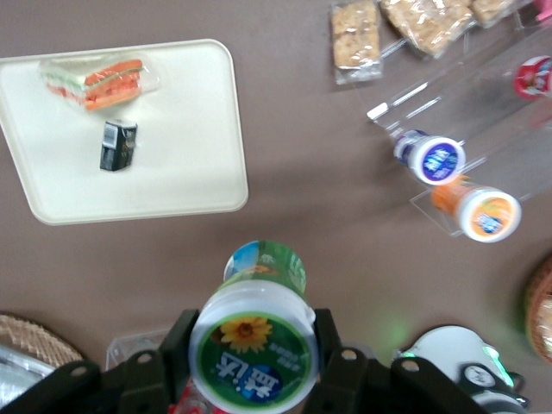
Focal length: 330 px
Of the green gum at (254, 357) and the surface at (3, 198), the more distant from the viewpoint is the surface at (3, 198).
The surface at (178, 247) has a depth from the camera of 60.2 cm.
The camera's distance to the surface at (21, 161) comes out to 55.2 cm.
In this image, the depth of the surface at (473, 343) is roughly 61.7 cm.
As for the surface at (470, 15) and the surface at (394, 383), the farther away is the surface at (470, 15).
The z-distance from the camera to the surface at (188, 255) is 60.6 cm.
The estimated distance from the surface at (188, 255) to the surface at (21, 161) is 31.7 cm.
